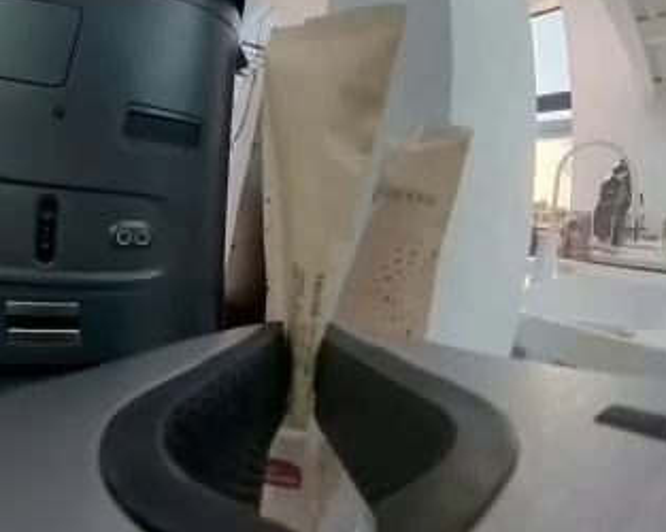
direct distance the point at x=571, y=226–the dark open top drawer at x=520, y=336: dark open top drawer not visible
viewer distance to the point at x=430, y=418: 7 centimetres
dark grey machine position in the image: x=81, y=145
farther one between the point at x=369, y=384 and the point at x=435, y=113: the point at x=435, y=113
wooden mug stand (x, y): no wooden mug stand in this image
